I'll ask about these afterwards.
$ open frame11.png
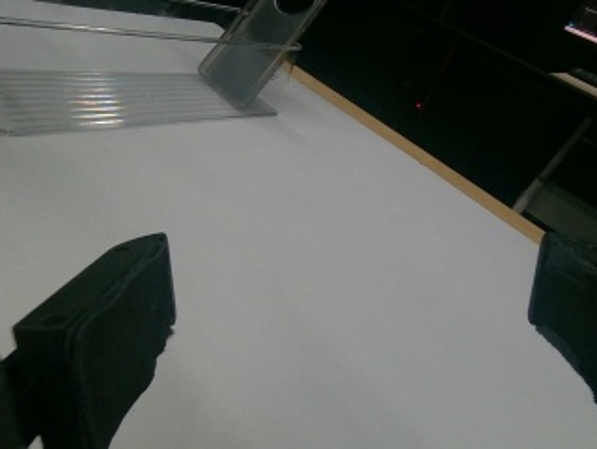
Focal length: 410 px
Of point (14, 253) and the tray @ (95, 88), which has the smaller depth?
That's point (14, 253).
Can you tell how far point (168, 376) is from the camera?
I'd say 17.7 centimeters.
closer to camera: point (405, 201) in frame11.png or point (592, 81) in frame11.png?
Point (405, 201) in frame11.png sits closer.
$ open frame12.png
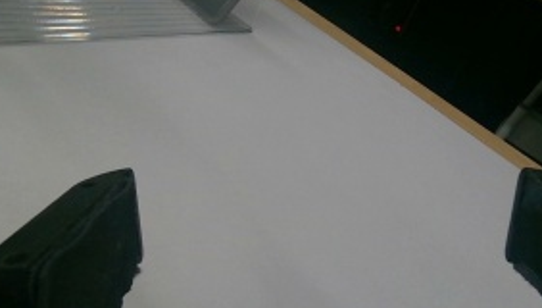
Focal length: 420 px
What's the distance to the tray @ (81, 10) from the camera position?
The tray @ (81, 10) sits about 33.7 centimeters away.
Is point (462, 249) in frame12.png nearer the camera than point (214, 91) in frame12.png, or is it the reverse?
Point (462, 249) in frame12.png.
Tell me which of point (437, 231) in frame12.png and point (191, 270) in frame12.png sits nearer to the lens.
Point (191, 270) in frame12.png.
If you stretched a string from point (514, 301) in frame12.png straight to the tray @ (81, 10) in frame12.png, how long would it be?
Just about 37.1 centimeters.
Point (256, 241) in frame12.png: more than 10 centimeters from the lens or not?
yes
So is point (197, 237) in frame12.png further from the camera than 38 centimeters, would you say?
no
